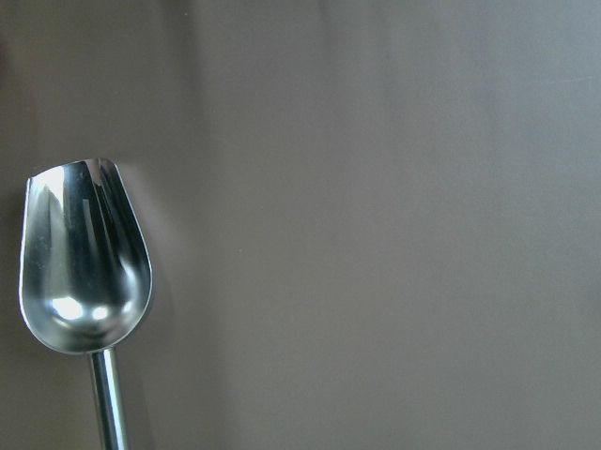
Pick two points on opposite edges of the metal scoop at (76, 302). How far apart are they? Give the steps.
Actual span ≈ 9.3 cm
Opposite edges: (19, 299), (147, 306)
Span in pixels = sqrt((147 - 19)^2 + (306 - 299)^2) = 128 px
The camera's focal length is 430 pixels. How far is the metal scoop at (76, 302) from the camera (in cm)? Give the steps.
Distance from the camera = focal length * actual span / span in pixels = 430 * 9.3 / 128 = 31.2 cm
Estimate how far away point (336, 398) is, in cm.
36.2
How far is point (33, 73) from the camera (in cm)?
34.7
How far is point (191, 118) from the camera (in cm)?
35.1
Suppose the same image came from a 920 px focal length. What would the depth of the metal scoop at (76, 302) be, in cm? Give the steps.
Distance from the camera = focal length * actual span / span in pixels = 920 * 9.3 / 128 = 66.8 cm
